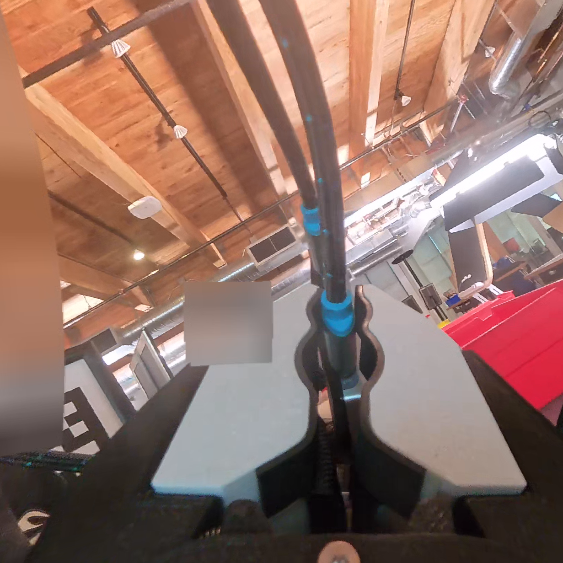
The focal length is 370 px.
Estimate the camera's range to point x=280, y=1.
77 millimeters
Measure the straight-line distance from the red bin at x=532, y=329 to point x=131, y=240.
4885 millimeters
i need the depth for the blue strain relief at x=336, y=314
114 millimeters
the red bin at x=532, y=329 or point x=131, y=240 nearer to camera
the red bin at x=532, y=329
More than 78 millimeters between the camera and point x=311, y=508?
yes
